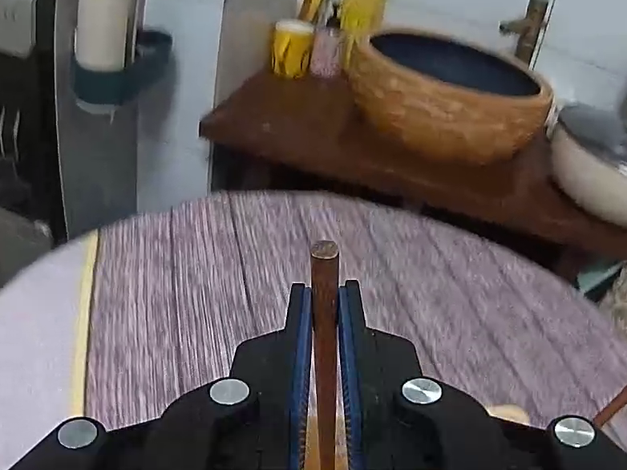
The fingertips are 10.8 inches off the table.
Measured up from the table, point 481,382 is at 0.0 inches.
